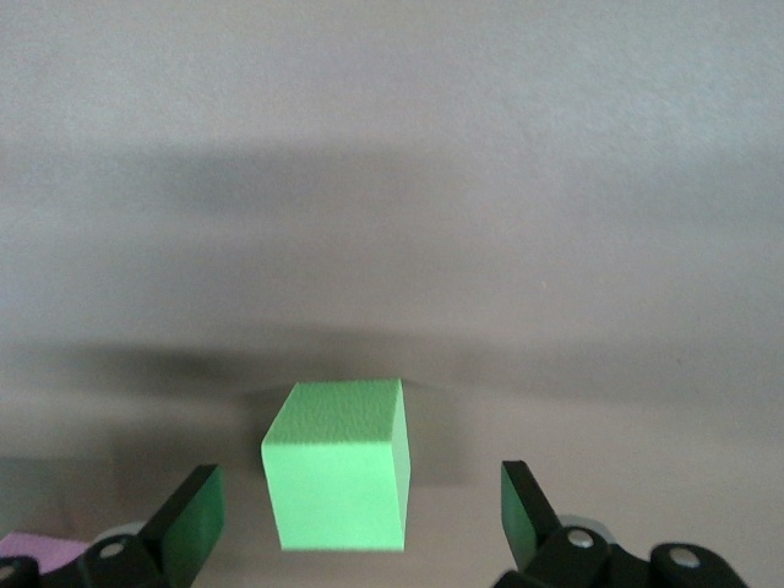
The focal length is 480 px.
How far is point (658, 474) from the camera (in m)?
0.267
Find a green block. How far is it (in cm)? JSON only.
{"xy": [336, 441], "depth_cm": 20.8}
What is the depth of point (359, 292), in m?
0.248
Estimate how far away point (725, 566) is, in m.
0.094
